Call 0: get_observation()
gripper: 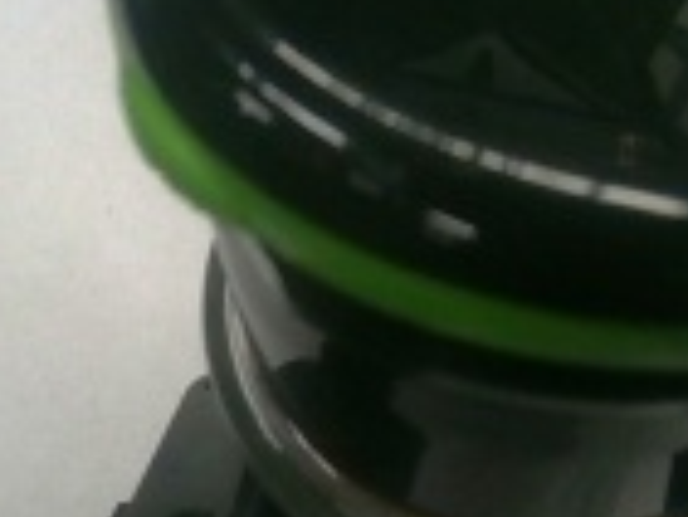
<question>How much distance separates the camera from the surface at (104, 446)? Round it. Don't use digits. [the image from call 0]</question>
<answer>fifteen centimetres</answer>
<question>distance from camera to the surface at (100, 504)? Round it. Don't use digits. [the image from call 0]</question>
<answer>fourteen centimetres</answer>
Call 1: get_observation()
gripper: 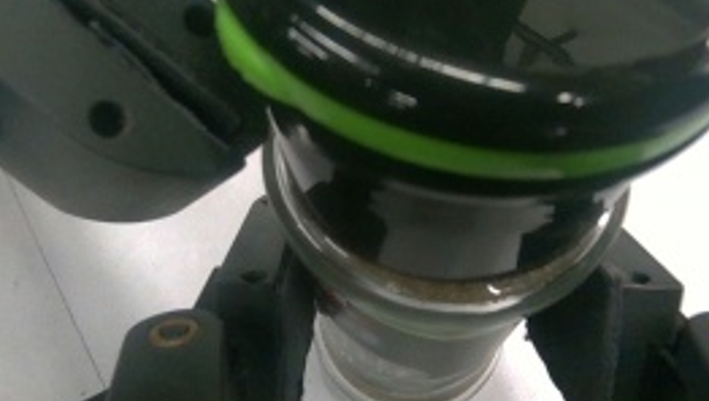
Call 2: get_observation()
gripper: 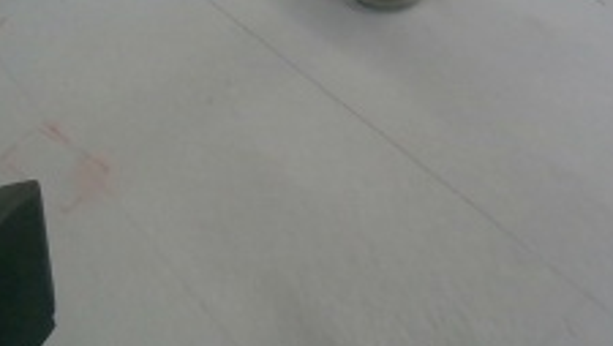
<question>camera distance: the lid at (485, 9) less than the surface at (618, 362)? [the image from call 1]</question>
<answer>yep</answer>
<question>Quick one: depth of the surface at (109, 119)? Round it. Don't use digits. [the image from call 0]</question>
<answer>eighteen centimetres</answer>
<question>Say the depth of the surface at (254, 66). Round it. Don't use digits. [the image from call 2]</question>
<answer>twenty-five centimetres</answer>
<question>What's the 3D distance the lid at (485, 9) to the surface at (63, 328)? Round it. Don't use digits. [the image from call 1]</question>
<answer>thirteen centimetres</answer>
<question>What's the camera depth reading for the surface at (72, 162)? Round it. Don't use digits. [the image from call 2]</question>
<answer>twenty-three centimetres</answer>
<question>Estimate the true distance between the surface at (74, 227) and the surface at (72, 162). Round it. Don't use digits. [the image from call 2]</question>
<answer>three centimetres</answer>
